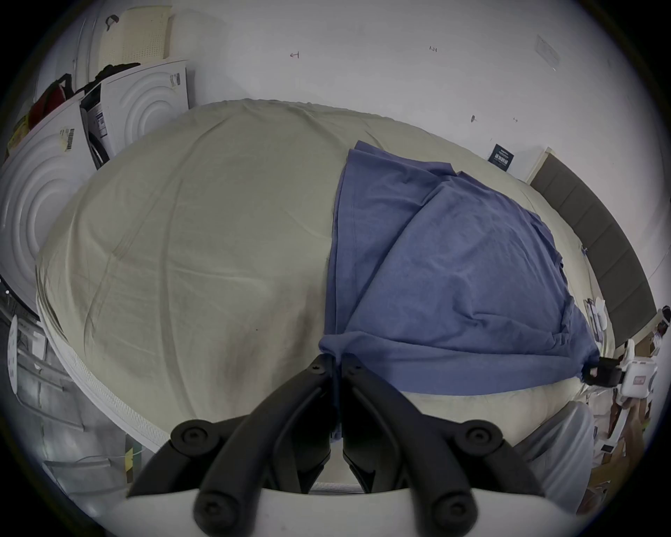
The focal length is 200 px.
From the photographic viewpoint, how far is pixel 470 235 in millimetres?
248

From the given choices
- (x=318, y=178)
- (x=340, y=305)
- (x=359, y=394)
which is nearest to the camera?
(x=359, y=394)

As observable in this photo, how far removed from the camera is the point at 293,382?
7.6cm

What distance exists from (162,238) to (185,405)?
180mm

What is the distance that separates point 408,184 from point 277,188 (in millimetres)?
203

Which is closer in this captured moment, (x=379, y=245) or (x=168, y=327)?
(x=168, y=327)

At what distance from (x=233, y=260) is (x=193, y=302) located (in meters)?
0.055

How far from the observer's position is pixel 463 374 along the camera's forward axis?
14.0 cm

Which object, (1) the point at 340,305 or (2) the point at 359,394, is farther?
(1) the point at 340,305

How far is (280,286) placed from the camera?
168mm

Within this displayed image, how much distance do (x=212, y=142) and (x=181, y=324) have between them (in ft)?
1.320

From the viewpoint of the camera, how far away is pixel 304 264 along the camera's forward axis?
184 millimetres

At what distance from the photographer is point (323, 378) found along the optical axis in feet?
0.266

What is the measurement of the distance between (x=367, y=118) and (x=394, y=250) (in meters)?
0.718

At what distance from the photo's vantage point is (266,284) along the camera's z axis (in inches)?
6.55

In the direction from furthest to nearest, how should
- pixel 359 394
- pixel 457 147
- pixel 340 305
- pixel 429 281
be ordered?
pixel 457 147 > pixel 429 281 > pixel 340 305 > pixel 359 394

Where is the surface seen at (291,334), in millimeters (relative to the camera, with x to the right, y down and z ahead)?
(-34, 50, 146)

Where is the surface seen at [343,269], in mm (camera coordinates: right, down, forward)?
(8, 0, 186)

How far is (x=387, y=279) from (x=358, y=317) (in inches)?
1.86

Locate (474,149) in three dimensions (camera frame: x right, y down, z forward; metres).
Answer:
(0.822, -0.712, 0.846)

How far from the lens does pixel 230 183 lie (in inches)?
9.47

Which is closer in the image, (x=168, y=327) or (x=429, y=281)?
(x=168, y=327)

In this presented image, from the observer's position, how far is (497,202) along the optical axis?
34.8 cm
